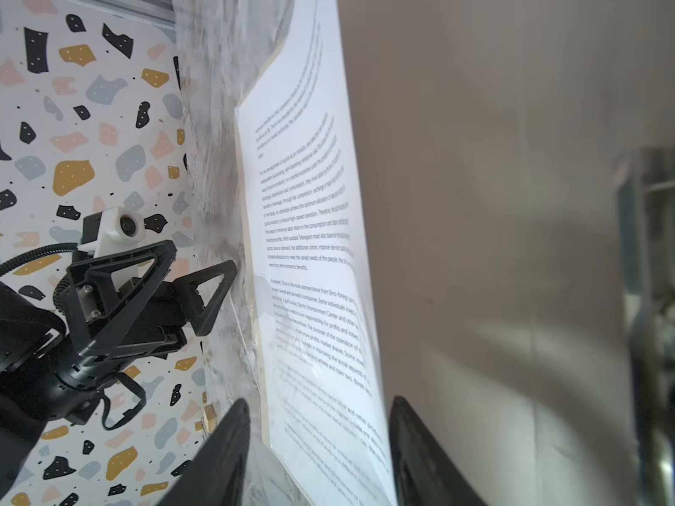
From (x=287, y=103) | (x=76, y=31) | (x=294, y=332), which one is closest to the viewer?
(x=287, y=103)

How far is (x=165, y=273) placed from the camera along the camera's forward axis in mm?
207

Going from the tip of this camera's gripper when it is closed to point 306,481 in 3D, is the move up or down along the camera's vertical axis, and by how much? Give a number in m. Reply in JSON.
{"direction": "down", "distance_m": 0.118}

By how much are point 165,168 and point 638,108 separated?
0.58 metres

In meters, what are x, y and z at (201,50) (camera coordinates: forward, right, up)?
(0.325, -0.162, 0.224)

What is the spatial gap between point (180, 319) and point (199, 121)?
0.24 m

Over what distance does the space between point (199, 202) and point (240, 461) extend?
1.310ft

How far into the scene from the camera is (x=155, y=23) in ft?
1.46

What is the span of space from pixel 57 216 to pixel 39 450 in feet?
1.22

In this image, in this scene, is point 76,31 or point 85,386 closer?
point 85,386

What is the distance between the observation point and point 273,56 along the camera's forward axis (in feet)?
0.62

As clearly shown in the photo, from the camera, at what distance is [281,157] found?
0.20 meters

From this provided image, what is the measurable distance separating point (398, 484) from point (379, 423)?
2.41 inches

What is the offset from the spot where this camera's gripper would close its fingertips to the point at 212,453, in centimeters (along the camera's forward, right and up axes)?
(-2.6, -2.3, 0.4)

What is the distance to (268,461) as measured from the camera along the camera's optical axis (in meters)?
0.29

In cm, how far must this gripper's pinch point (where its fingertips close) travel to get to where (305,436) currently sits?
14.3

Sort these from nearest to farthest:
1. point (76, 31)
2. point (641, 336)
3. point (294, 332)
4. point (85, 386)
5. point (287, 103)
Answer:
point (641, 336) < point (287, 103) < point (294, 332) < point (85, 386) < point (76, 31)

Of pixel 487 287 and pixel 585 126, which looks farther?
pixel 487 287

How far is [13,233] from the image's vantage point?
0.39 metres

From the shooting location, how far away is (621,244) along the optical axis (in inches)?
2.85

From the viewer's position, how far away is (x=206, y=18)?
29.9cm

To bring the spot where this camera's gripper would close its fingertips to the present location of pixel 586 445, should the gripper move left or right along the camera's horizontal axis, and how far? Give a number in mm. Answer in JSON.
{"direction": "right", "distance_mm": 74}

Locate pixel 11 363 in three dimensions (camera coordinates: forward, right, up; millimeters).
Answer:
(223, -276, -87)

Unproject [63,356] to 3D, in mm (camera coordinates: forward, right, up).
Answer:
(231, -237, -83)

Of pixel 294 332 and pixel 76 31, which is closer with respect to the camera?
pixel 294 332

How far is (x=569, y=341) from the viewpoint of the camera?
82mm

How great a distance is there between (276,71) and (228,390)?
0.38 meters
